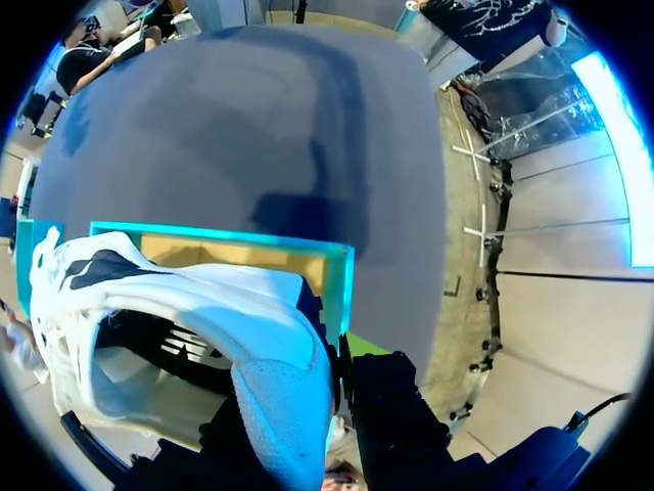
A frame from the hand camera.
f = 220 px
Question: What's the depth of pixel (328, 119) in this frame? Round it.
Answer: Around 36 cm.

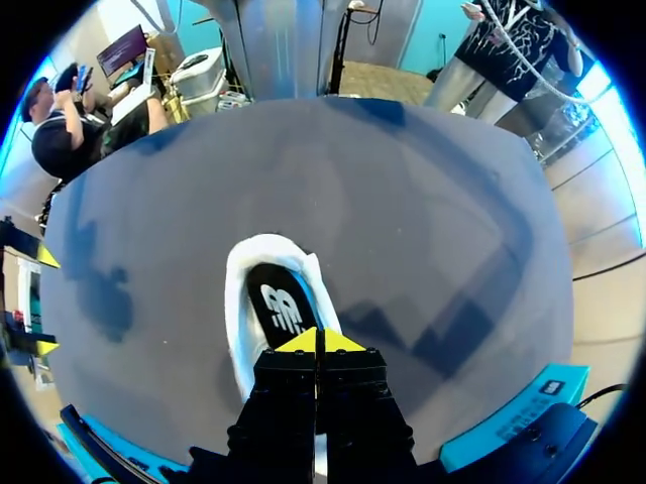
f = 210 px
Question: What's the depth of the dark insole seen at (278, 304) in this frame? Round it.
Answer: Around 17 cm.

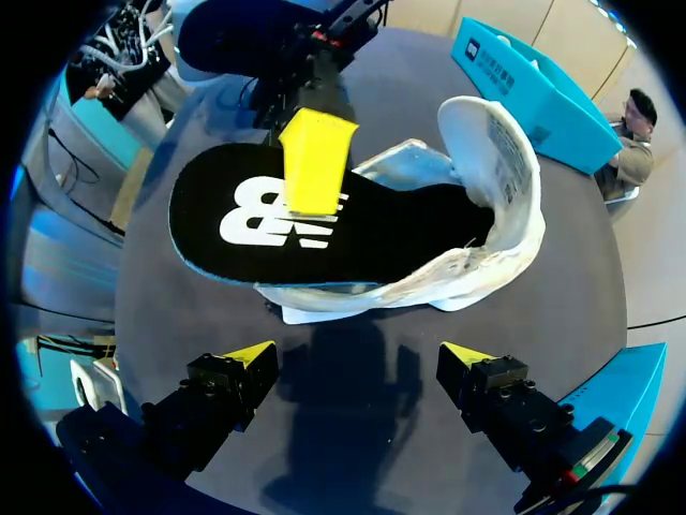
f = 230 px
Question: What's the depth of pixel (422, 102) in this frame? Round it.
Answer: Around 29 cm.

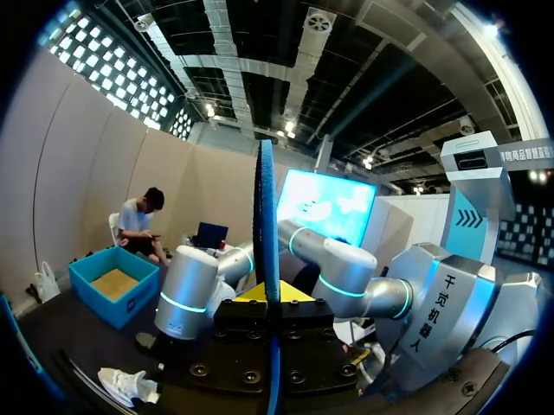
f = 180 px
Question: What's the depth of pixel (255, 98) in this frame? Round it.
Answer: Around 530 cm.

